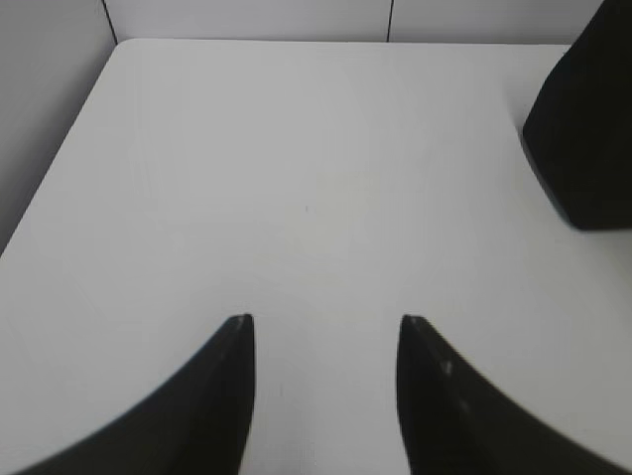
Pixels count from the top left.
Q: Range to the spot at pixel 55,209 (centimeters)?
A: Approx. 41.2 centimeters
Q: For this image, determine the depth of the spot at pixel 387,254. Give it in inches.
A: Approx. 15.4 inches
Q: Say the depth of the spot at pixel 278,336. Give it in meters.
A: Approx. 0.337 meters
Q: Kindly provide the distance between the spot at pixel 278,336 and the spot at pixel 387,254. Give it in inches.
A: Approx. 4.4 inches
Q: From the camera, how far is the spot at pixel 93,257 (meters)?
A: Approx. 0.377 meters
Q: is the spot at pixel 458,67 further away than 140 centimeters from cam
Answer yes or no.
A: No
